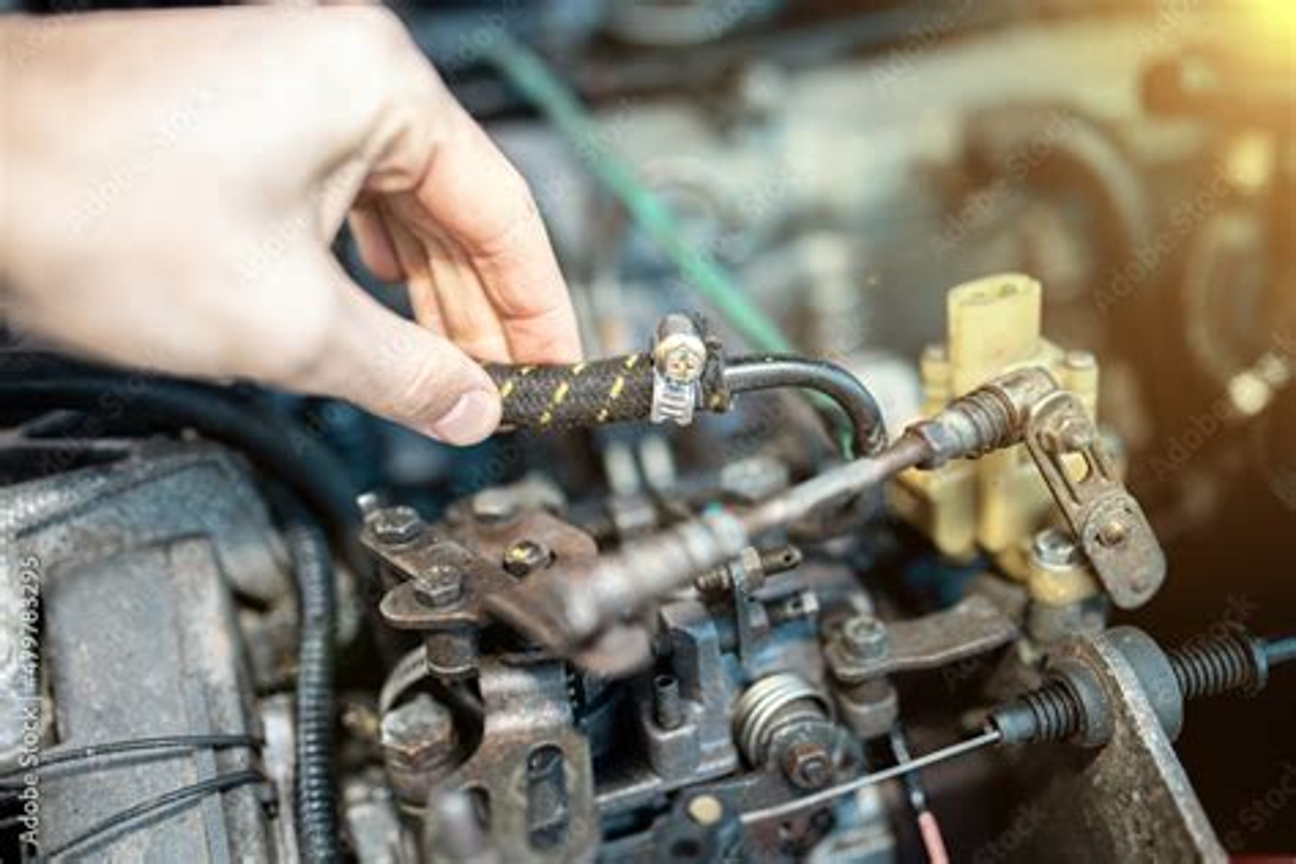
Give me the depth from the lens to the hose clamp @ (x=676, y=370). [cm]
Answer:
38.3 cm
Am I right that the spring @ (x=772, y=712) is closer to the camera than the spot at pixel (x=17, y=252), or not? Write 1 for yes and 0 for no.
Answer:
0
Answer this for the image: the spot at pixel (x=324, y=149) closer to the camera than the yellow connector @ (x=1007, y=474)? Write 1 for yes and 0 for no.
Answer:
1
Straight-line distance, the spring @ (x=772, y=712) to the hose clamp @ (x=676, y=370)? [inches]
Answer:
3.0 in
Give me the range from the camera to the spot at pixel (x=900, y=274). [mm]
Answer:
621 mm
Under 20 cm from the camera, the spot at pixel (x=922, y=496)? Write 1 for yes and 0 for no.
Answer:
0
